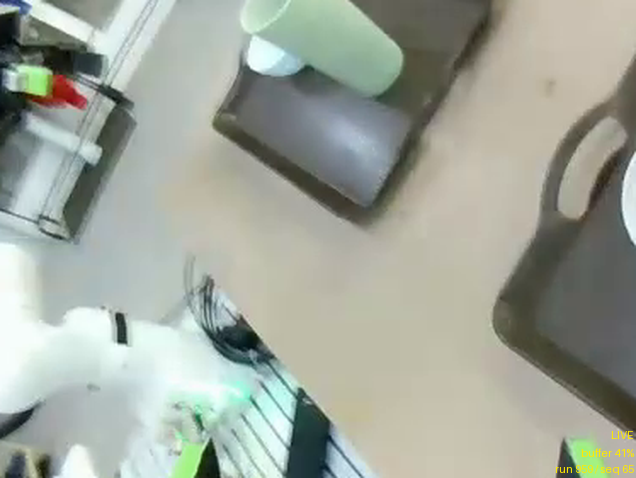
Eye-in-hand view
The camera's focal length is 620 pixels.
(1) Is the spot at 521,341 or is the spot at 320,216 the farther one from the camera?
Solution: spot at 320,216
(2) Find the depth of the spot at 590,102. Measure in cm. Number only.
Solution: 45.1
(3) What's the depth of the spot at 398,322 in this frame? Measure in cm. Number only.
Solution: 52.4
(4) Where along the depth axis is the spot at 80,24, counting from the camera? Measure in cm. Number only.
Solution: 370.4
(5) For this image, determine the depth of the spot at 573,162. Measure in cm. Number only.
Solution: 43.8
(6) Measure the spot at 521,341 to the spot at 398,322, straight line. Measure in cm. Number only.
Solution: 13.3
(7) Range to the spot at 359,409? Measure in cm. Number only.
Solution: 52.4
